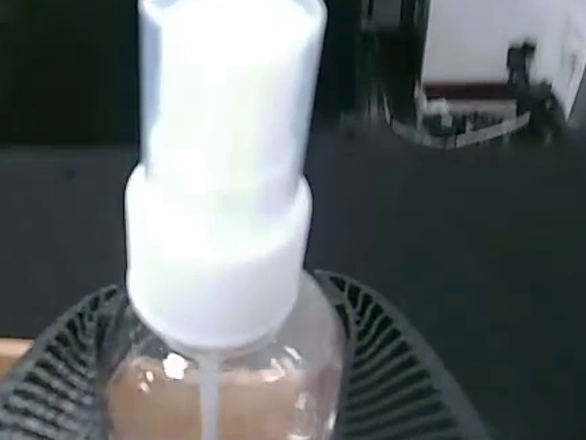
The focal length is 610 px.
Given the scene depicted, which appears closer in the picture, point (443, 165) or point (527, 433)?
point (527, 433)

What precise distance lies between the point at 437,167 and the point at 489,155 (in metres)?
0.032

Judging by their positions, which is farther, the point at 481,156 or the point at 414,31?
the point at 414,31

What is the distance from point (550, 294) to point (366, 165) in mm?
120

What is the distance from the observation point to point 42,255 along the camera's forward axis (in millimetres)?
322

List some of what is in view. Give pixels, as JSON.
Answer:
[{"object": "capped bottle", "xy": [229, 142]}]

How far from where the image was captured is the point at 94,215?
1.127 ft

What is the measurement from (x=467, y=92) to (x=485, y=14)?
16.9 centimetres

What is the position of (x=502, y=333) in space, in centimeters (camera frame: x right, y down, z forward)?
(8.7, 4.7, 26.2)

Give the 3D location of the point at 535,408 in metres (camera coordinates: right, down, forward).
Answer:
(0.090, 0.070, 0.238)

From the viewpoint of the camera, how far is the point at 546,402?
240mm

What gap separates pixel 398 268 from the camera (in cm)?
29.3

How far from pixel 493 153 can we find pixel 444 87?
3.629 ft

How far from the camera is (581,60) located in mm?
1049

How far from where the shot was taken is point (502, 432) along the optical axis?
23.2 centimetres

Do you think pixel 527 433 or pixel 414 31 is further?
pixel 414 31

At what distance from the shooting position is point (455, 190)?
1.081ft

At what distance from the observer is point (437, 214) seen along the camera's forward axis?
1.039 feet
